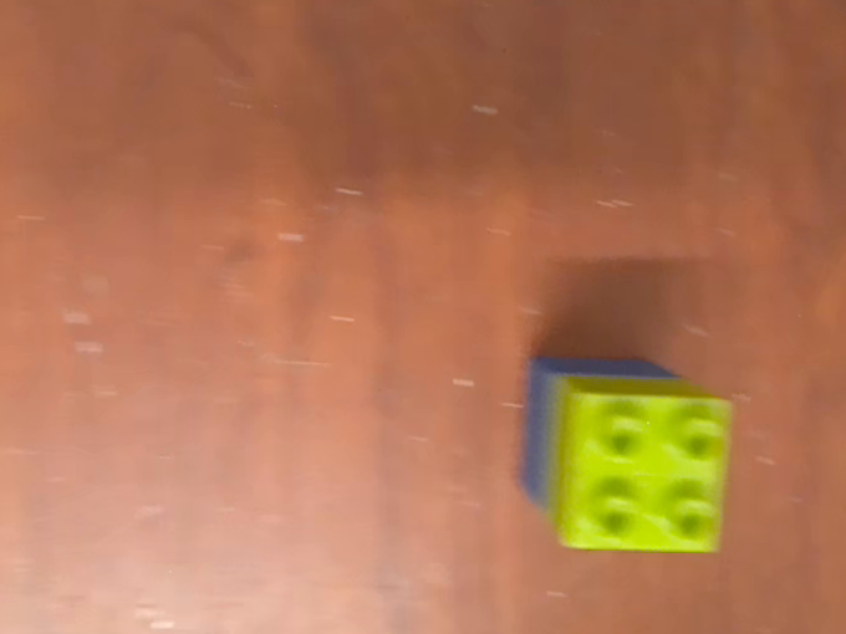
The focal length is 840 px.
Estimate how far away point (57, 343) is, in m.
0.202
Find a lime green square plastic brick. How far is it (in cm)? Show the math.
Position in the image: (642, 430)
Endpoints: (558, 460), (726, 469)
Span in the image = sqrt((726 - 558)**2 + (469 - 460)**2) = 168 px
Actual span ~ 3.5 cm
Distance = focal length * actual span / span in the image = 840 * 3.5 / 168 = 17.5 cm
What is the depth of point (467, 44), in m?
0.199
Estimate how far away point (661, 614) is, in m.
0.220
